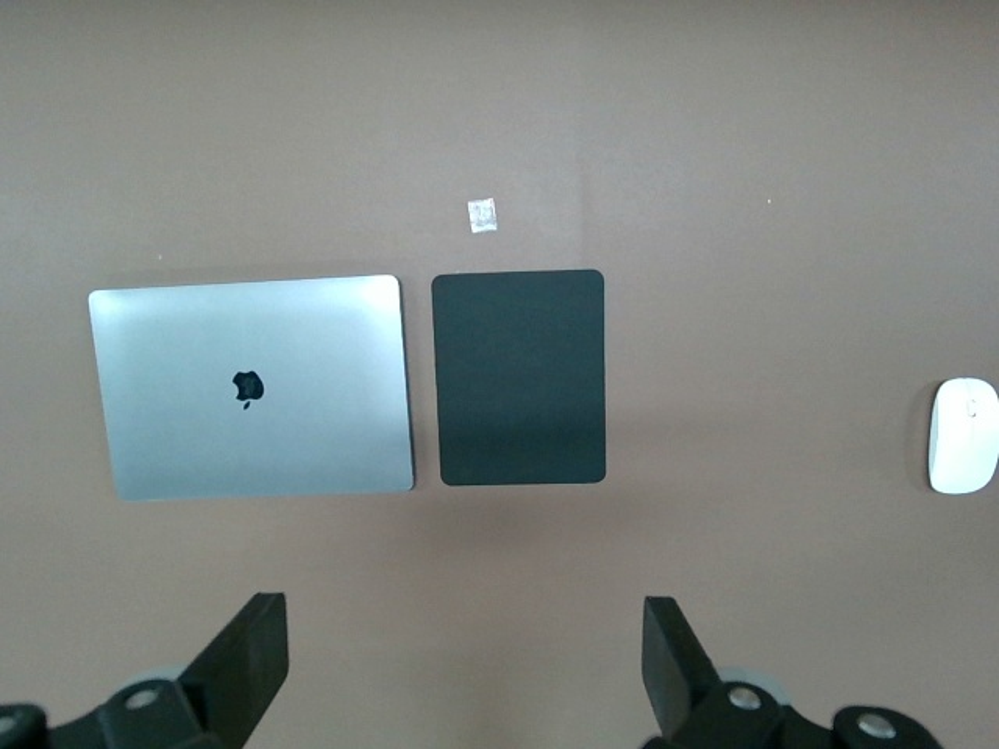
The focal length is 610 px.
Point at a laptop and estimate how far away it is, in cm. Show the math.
Position in the image: (244, 389)
Opposite edges: (102, 398), (406, 382)
Span in the image = sqrt((406 - 102)^2 + (398 - 382)^2) = 304 px
Real span ≈ 30.5 cm
Distance from the camera = focal length * real span / span in the image = 610 * 30.5 / 304 = 61.2 cm
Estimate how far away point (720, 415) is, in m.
0.582
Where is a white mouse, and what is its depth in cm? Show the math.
Position in the image: (965, 406)
Opposite edges: (963, 378), (963, 492)
Span in the image = 492 - 378 = 114 px
Real span ≈ 11.2 cm
Distance from the camera = focal length * real span / span in the image = 610 * 11.2 / 114 = 59.9 cm
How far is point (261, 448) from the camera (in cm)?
59.6
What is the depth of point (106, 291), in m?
0.580
